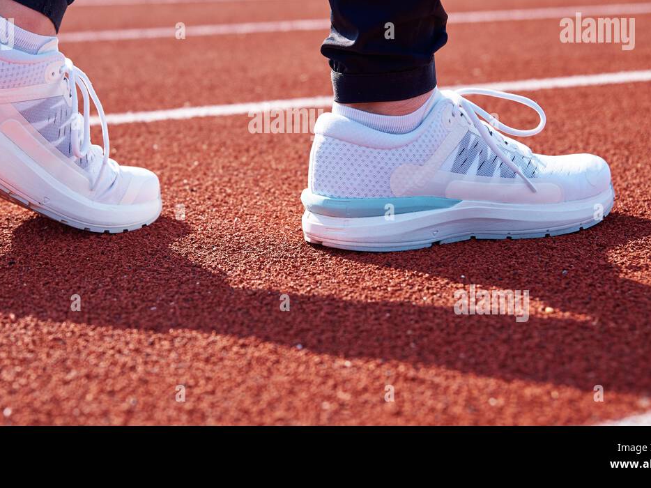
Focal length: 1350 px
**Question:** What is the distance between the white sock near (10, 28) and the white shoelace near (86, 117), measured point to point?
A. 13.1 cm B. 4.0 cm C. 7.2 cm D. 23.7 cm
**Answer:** A. 13.1 cm

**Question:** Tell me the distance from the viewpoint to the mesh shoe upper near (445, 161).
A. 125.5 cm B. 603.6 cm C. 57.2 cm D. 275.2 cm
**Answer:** A. 125.5 cm

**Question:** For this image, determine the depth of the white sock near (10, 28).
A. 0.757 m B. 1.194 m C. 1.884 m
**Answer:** B. 1.194 m

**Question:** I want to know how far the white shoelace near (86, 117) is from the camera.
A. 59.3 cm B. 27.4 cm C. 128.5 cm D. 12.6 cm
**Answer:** C. 128.5 cm

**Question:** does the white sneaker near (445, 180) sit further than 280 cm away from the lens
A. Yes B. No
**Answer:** B. No

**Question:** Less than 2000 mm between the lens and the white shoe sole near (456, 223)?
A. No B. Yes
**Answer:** B. Yes

